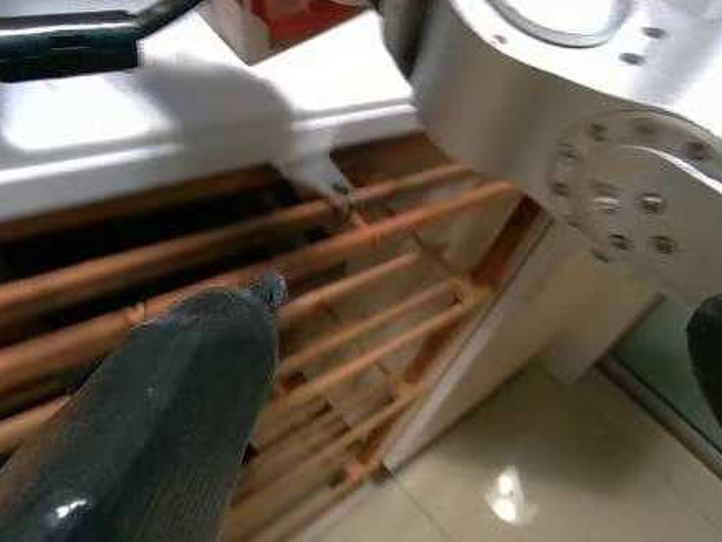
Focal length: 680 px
The distance between the lens and the spot at pixel <108, 289> is 30.3 cm.
Comparing how far the spot at pixel <439, 19> and the spot at pixel <257, 395> are from the camera, the farther is the spot at pixel <439, 19>.
The straight-line distance between the spot at pixel <166, 196> and the spot at pixel <439, 19> is 21.4 cm.
The camera is separated from the spot at pixel <166, 196> by 34.4 cm.
